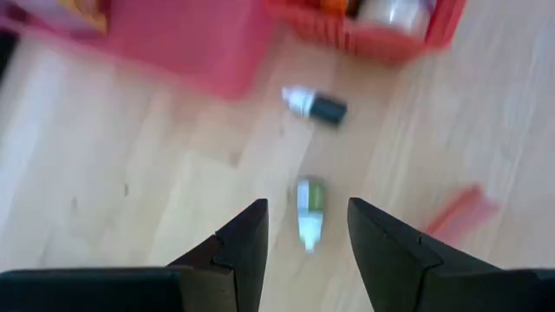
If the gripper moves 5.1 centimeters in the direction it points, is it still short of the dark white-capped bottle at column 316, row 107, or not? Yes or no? yes
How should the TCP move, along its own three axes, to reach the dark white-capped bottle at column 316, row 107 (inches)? 0.6 inches to the right, 0.8 inches up, 4.2 inches forward
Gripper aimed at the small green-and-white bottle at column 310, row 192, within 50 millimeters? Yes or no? yes
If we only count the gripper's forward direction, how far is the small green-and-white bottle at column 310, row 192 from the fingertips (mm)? 78 millimeters
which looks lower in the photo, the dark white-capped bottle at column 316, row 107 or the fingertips the fingertips
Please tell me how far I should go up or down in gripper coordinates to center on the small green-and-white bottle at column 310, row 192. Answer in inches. 1.3 inches down
